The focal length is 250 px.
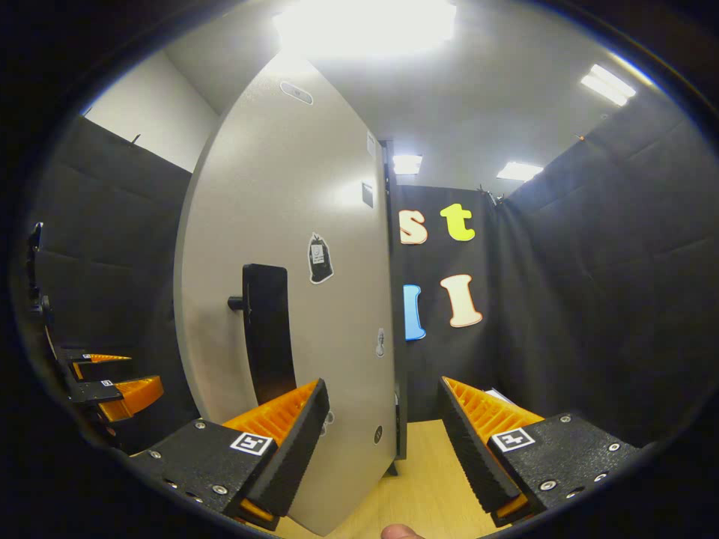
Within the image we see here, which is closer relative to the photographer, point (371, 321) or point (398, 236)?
point (371, 321)

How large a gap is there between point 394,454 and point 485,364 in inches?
29.70

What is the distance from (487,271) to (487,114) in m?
1.715

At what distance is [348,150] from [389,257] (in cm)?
22.0

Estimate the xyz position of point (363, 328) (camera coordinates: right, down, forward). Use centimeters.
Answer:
(0.5, 8.6, 30.0)

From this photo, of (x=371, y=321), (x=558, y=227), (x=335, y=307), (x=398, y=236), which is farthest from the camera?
(x=558, y=227)

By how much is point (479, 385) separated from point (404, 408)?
733 millimetres

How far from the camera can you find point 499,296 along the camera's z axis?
3.331 feet

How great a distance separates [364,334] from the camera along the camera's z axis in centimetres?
29.8

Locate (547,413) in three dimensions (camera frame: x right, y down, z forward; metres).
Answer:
(0.762, 0.682, 0.573)

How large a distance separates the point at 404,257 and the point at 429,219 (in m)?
0.313

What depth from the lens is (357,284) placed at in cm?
29.9

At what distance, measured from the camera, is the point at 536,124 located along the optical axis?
1.347 meters

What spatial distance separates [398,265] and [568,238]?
83.6cm

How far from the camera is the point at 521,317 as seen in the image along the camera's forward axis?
0.881 meters

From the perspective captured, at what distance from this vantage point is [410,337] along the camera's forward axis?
98.5 cm

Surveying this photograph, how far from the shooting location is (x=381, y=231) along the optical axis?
404mm

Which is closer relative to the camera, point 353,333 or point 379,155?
point 353,333

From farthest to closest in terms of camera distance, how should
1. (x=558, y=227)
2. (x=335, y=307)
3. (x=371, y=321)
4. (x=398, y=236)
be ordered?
(x=558, y=227) > (x=398, y=236) > (x=371, y=321) > (x=335, y=307)

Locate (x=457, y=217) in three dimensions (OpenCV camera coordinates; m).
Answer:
(0.564, -0.346, 1.271)

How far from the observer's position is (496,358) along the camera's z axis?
909mm

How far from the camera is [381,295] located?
0.373m

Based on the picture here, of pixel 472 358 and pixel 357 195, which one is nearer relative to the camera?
pixel 357 195
